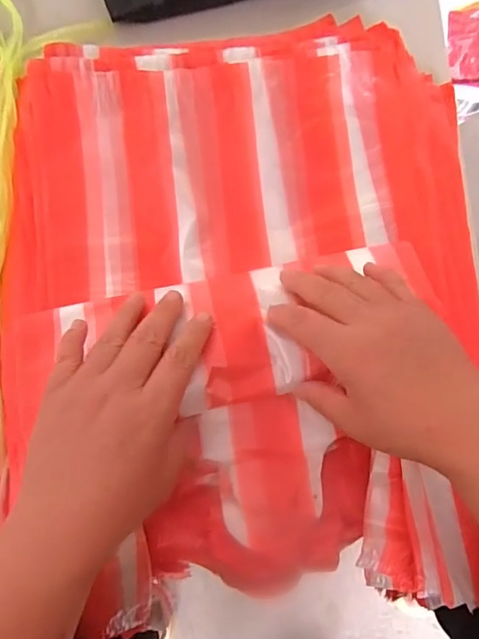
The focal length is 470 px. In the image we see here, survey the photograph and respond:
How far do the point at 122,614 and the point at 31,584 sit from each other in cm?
13.2

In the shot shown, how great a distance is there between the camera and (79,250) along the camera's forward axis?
39.9 centimetres

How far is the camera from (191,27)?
0.550 meters

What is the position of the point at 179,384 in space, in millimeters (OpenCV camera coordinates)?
(-38, 43, 305)

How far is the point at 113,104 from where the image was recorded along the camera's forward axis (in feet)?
1.373

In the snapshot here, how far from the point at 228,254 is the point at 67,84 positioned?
193 millimetres

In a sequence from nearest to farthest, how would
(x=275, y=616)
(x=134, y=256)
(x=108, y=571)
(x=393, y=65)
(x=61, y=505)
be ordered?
(x=61, y=505) → (x=108, y=571) → (x=134, y=256) → (x=393, y=65) → (x=275, y=616)

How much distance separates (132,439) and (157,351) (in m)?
0.061

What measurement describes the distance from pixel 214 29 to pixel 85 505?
521 mm

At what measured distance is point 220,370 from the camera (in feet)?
1.102

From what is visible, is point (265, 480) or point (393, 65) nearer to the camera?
point (265, 480)

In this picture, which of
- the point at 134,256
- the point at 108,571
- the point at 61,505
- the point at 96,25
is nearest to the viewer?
the point at 61,505

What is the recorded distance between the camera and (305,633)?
0.698 m

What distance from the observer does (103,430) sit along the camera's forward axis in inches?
10.92

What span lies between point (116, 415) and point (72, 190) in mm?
217

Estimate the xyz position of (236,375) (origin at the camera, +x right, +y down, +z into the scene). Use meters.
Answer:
(-0.001, 0.041, 0.338)

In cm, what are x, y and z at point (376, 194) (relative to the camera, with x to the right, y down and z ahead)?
(12.0, -10.8, 40.9)

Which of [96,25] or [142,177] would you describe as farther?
[96,25]

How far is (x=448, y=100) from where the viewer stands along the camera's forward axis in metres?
0.478

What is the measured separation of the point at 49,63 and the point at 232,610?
0.755m

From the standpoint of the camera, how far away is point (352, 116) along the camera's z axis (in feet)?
1.375

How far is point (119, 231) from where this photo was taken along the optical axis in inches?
15.93

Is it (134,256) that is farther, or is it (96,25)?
(96,25)
